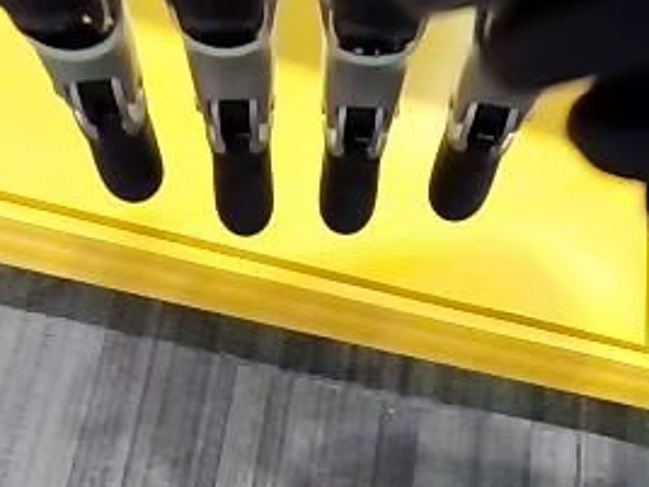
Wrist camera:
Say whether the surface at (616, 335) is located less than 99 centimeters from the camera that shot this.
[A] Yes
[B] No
A
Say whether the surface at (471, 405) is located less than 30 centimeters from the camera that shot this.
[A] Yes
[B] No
B
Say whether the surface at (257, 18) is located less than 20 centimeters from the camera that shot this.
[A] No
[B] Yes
B
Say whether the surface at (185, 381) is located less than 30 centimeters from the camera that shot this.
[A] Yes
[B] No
B
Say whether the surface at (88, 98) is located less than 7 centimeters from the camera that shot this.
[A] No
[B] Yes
A
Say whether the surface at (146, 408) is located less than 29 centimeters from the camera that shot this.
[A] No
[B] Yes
A
